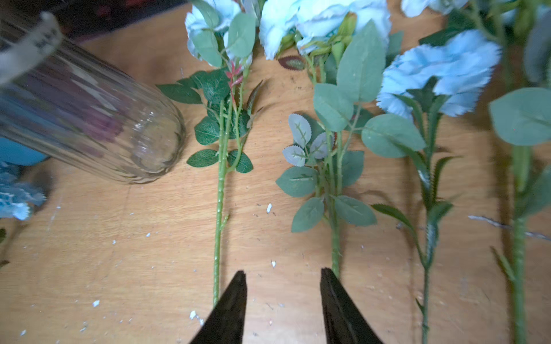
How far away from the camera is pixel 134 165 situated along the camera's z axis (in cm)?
19.4

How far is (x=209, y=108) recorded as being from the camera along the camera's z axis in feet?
0.713

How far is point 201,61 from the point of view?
0.854 ft

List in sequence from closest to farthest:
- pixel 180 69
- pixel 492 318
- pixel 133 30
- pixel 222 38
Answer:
pixel 492 318 < pixel 222 38 < pixel 180 69 < pixel 133 30

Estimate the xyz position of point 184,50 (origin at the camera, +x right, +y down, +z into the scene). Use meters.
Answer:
(-0.135, -0.161, 0.276)

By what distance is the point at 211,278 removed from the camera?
177 millimetres

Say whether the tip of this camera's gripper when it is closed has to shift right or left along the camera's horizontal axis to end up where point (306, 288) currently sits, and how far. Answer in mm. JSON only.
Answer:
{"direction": "right", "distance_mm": 22}

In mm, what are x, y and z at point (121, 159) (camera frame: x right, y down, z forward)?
(-153, -10, 186)

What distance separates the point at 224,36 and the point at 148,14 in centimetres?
23.5

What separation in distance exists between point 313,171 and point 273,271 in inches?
3.44

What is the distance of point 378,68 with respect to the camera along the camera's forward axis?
0.485ft

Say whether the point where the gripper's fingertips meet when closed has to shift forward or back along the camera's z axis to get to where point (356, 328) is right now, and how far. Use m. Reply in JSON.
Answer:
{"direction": "back", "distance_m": 0.040}

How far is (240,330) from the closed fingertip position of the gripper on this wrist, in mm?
25

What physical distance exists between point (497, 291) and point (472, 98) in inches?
4.86

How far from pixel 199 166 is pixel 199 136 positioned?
0.163 feet

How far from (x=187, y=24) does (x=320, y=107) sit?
0.170 metres

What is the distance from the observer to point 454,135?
15.9 cm

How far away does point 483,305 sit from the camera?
4.98 inches

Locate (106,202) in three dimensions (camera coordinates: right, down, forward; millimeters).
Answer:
(-211, 36, 235)

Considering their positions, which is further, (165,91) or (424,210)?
(165,91)

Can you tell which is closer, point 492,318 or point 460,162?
point 492,318

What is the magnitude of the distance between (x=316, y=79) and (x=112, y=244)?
0.279 m

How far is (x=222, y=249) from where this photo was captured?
18.2cm

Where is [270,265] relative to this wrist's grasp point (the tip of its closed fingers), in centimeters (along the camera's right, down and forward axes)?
(-0.8, 2.7, 7.2)

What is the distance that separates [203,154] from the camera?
19.8 cm

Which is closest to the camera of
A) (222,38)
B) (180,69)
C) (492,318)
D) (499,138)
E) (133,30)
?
(492,318)
